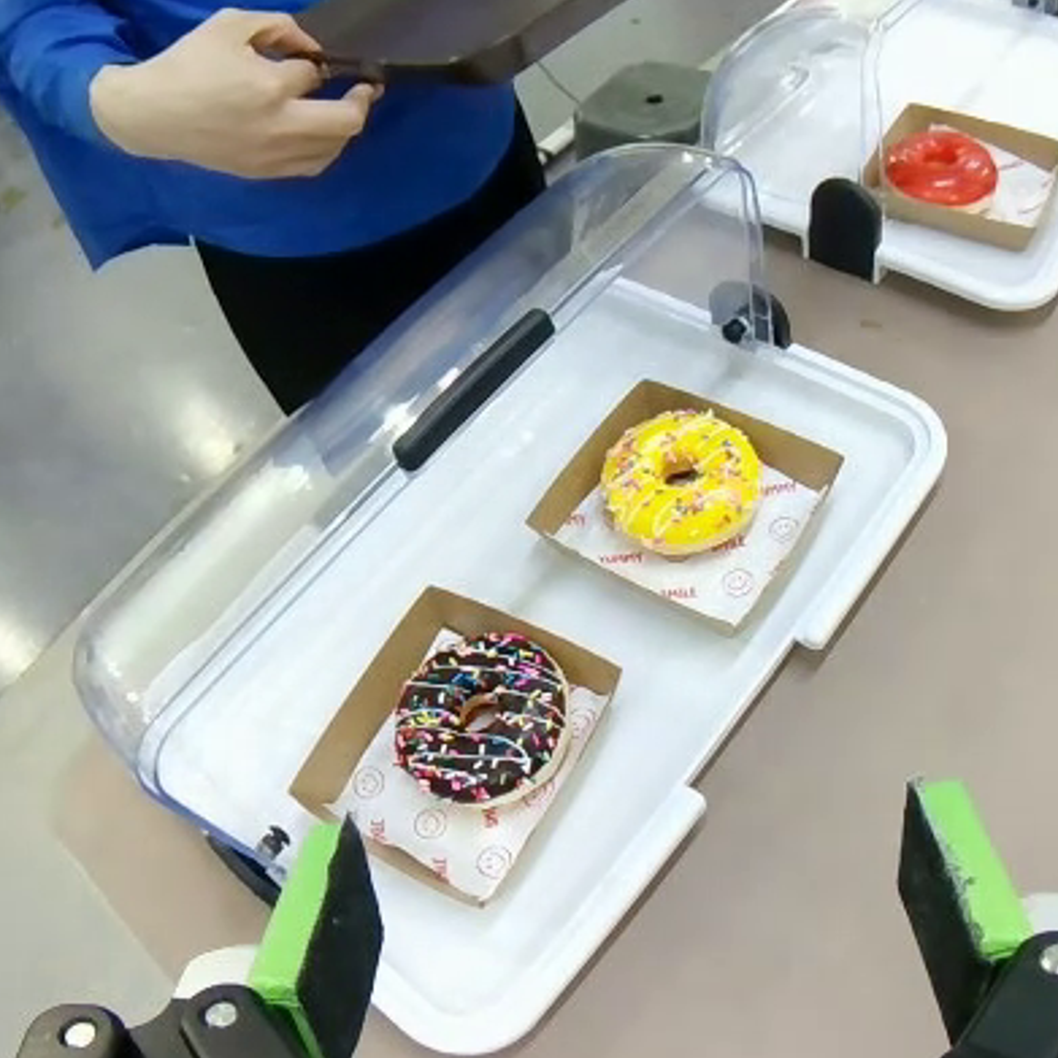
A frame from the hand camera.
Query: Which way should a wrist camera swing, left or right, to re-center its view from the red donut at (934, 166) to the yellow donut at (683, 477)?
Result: left
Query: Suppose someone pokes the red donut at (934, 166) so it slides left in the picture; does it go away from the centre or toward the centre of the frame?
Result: toward the centre
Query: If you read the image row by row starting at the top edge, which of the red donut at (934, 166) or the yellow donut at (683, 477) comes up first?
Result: the red donut
